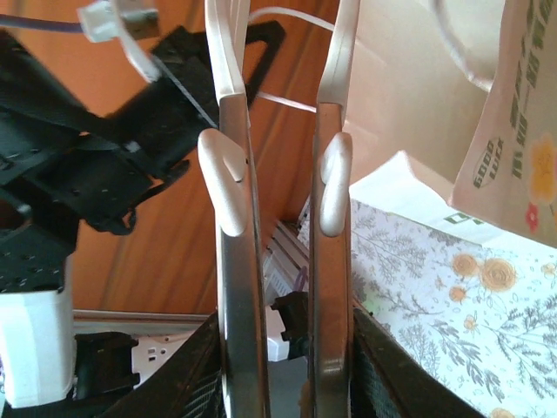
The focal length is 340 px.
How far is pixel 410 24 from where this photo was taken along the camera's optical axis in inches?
11.99

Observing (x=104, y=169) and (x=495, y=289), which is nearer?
(x=104, y=169)

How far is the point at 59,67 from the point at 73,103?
0.369 metres

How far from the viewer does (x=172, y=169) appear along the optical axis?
10.05 inches

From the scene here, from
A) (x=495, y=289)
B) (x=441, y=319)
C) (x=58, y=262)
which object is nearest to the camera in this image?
(x=58, y=262)

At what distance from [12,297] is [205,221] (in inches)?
18.00

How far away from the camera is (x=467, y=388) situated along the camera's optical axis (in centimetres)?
40.1

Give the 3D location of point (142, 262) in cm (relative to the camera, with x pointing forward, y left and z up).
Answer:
(68.7, 28.0, -10.2)

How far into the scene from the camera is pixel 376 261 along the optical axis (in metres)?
0.551

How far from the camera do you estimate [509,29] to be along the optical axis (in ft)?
0.643

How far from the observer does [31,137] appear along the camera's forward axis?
7.59 inches

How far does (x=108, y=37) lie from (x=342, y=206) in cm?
24.7

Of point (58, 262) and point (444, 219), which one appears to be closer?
point (58, 262)

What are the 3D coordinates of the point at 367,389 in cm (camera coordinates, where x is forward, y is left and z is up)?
(7.2, -1.9, -3.8)

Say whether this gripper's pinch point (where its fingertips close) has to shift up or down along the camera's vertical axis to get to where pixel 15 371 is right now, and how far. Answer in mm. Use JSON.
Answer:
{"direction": "down", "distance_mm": 115}

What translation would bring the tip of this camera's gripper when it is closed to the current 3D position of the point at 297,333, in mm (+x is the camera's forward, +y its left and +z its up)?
(352, -21, -128)

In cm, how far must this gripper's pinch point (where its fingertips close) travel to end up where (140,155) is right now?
18.0

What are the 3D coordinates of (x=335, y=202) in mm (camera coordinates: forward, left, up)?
(81, -13, 2)

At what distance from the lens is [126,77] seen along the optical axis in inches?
20.69

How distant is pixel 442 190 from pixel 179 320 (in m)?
0.724

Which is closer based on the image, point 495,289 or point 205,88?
point 205,88

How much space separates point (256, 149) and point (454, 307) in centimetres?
44.6

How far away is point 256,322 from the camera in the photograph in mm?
77

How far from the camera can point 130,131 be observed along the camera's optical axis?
229mm

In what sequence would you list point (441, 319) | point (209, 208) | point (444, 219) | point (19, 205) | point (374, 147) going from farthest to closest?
1. point (209, 208)
2. point (441, 319)
3. point (444, 219)
4. point (374, 147)
5. point (19, 205)

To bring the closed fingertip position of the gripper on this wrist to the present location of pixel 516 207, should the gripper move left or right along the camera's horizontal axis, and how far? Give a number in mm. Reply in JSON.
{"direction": "right", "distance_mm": 163}

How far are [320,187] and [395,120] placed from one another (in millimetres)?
253
